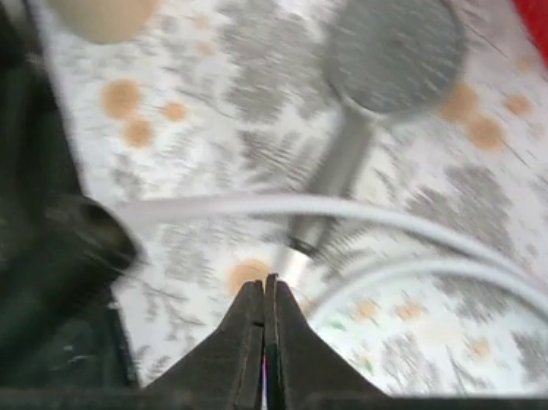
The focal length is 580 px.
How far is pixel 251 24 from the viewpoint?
54.8 cm

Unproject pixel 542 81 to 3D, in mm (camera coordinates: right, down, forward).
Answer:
(235, -108, 503)

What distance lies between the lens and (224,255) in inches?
19.42

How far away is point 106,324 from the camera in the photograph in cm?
49.0

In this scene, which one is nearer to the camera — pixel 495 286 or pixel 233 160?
pixel 495 286

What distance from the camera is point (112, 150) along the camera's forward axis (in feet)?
1.74

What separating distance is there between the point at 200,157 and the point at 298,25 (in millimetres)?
155

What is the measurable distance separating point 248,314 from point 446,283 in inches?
15.13

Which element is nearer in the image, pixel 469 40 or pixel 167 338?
pixel 167 338

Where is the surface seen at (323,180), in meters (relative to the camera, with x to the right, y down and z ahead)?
(0.042, -0.020, 0.495)

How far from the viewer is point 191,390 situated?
78 mm

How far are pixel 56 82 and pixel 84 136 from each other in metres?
0.07

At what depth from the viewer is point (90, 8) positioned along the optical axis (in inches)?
19.69

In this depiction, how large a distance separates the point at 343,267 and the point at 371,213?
5.2cm

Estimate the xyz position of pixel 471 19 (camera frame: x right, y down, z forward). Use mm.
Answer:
(179, -168, 525)

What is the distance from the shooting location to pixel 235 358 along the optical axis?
0.09 m

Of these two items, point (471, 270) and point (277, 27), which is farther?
point (277, 27)

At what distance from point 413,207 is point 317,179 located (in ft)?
0.28

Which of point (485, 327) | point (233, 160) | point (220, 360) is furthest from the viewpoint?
point (233, 160)

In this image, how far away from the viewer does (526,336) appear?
0.45 meters

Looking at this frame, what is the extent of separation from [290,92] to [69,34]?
0.753 feet

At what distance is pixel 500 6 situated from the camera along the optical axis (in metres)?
0.53

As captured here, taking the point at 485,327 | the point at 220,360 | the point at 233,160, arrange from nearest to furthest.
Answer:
the point at 220,360, the point at 485,327, the point at 233,160
